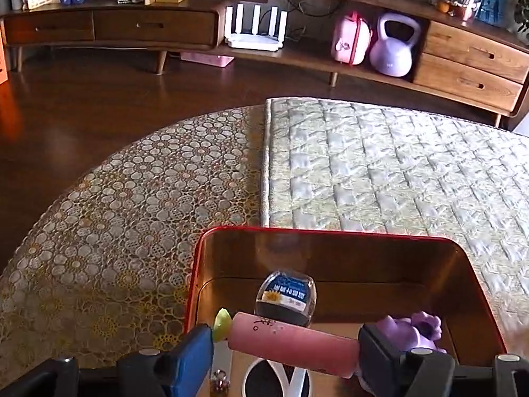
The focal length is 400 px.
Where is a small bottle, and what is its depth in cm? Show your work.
Location: (286, 298)
Endpoints: (259, 290), (316, 303)
Size in pixels = √((316 - 259)² + (303 - 290)²) = 58 px
Physical size ≈ 3.9 cm
Distance = focal length × physical size / size in pixels = 400 × 3.9 / 58 = 26.9 cm
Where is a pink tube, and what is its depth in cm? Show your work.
Location: (295, 345)
Endpoints: (286, 365), (295, 326)
Size in pixels = √((295 - 286)² + (365 - 326)²) = 40 px
Physical size ≈ 1.5 cm
Distance = focal length × physical size / size in pixels = 400 × 1.5 / 40 = 15.0 cm
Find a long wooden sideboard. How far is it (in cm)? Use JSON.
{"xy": [289, 24], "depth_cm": 168.8}
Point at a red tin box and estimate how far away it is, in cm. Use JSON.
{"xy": [445, 272], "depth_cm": 27.7}
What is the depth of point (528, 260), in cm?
35.9
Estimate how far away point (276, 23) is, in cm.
157.6
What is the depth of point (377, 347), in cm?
11.9
